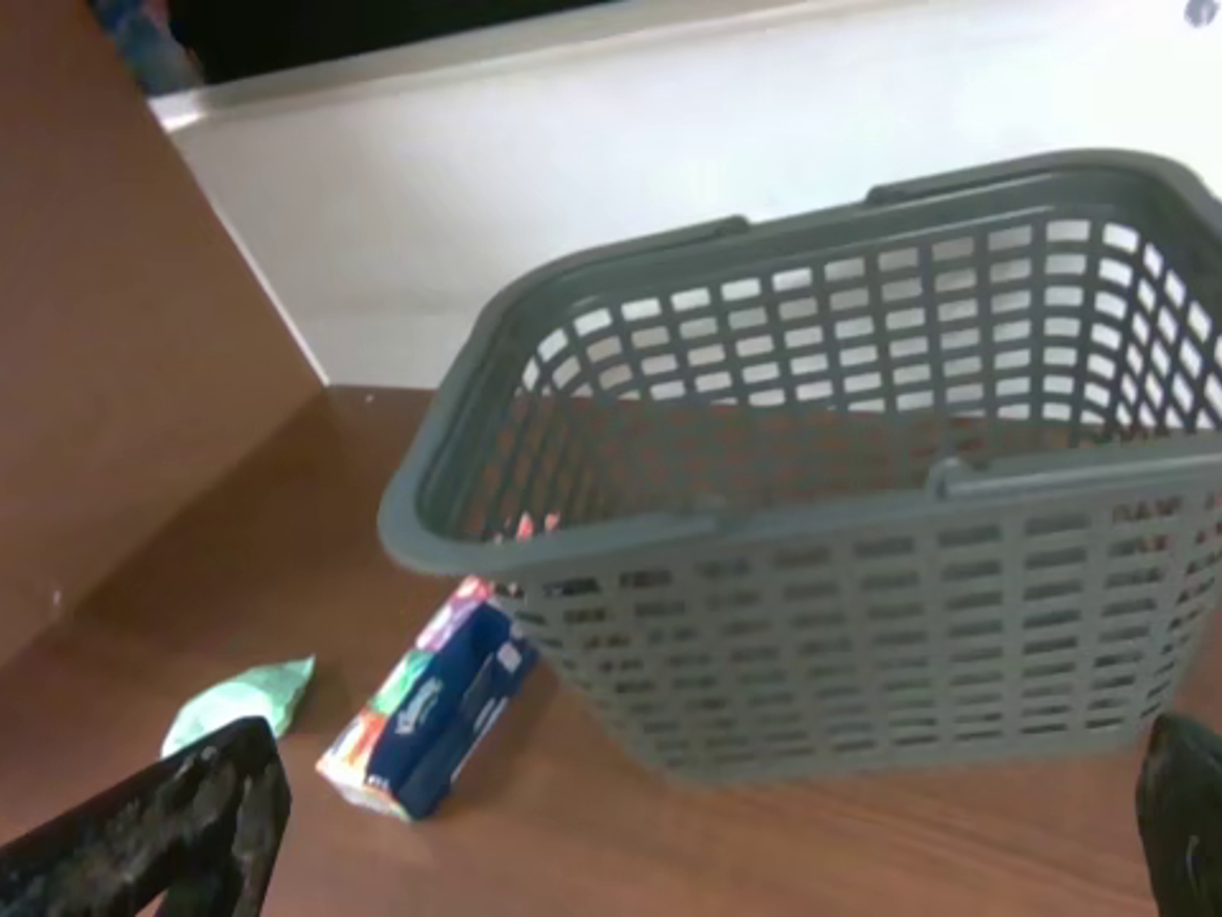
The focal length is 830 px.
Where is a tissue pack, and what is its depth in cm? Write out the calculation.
Location: (431, 714)
Edges: (392, 671), (479, 741)
Span in pixels = √((479 - 392)² + (741 - 671)²) = 112 px
True span ≈ 8.3 cm
Depth = focal length × true span / span in pixels = 830 × 8.3 / 112 = 61.5 cm
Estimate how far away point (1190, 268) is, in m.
0.437
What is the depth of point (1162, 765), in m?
0.084
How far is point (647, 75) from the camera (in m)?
0.685
